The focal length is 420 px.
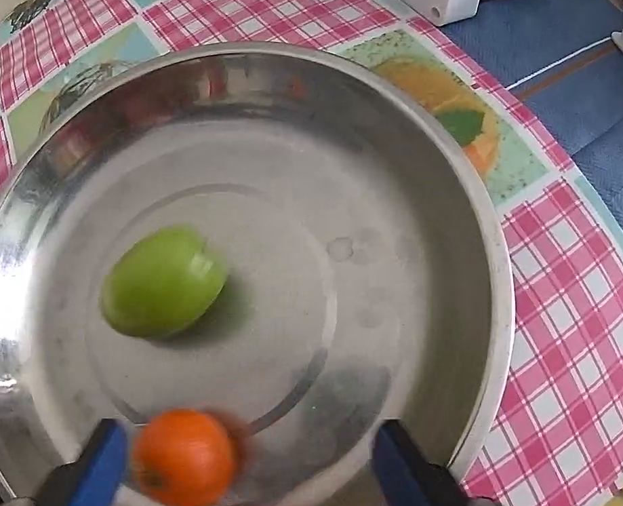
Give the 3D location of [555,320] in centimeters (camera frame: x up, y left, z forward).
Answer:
(-2.3, -10.3, 15.1)

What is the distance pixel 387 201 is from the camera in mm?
172

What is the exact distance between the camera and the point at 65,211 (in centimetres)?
18.7

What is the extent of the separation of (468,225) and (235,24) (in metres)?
0.186

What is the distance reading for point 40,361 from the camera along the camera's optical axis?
16.5 cm

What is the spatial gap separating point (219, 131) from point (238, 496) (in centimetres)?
16.4

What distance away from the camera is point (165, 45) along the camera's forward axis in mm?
230

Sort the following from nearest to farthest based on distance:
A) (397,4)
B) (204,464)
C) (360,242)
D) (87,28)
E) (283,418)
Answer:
(204,464) < (283,418) < (360,242) < (397,4) < (87,28)

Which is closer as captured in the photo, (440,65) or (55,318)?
(55,318)

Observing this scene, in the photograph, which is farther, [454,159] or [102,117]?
[102,117]

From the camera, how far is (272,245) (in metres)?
0.176

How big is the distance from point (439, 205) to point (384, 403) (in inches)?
3.03

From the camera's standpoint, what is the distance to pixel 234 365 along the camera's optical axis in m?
0.160

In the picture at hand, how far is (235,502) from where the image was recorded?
0.455ft

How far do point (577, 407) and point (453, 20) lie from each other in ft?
0.691

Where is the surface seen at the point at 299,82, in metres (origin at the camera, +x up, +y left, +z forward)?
(0.077, 0.003, 0.176)

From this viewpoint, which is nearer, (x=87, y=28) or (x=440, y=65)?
(x=440, y=65)

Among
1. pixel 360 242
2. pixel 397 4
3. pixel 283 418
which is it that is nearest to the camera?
pixel 283 418

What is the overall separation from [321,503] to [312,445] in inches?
0.90

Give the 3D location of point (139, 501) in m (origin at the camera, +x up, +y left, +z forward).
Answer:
(-0.103, 0.070, 0.140)

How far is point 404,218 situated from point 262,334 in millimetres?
74

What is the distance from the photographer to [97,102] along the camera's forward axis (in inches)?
6.98

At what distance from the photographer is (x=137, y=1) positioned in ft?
0.827
